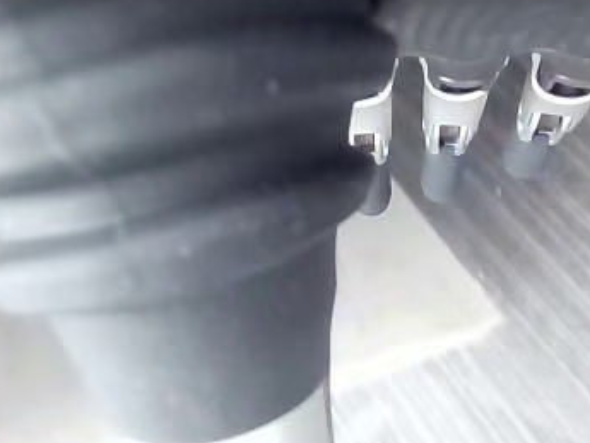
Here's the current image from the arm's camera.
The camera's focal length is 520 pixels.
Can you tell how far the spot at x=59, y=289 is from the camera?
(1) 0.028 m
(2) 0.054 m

(2) 0.054 m

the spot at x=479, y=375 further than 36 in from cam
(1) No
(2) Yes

(1) No

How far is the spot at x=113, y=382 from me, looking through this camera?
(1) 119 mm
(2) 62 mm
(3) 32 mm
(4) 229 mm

(2) 62 mm

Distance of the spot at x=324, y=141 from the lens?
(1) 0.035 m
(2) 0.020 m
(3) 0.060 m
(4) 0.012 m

(3) 0.060 m

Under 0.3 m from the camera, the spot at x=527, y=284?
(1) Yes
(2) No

(2) No

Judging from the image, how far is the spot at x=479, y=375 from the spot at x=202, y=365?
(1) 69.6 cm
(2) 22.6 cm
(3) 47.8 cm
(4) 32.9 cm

(1) 69.6 cm

